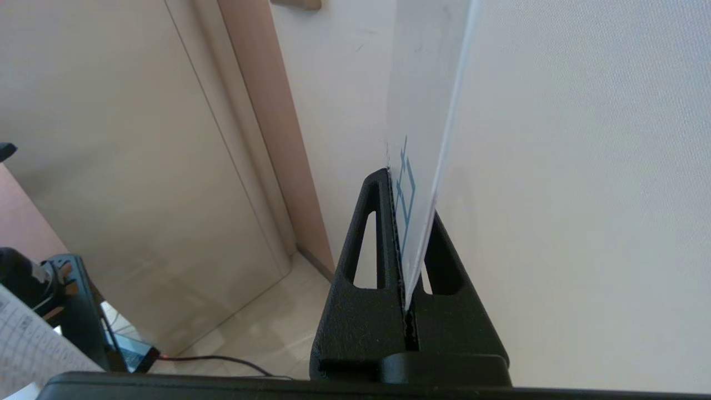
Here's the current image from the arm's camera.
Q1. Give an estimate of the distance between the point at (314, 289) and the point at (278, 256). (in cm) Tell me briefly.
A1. The point at (314, 289) and the point at (278, 256) are 15.4 cm apart.

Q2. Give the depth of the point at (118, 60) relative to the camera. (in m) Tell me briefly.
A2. The point at (118, 60) has a depth from the camera of 0.644 m.

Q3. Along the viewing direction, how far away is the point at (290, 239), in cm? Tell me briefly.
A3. From where the picture was taken, the point at (290, 239) is about 116.2 cm away.

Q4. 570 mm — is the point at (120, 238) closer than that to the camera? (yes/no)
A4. No.

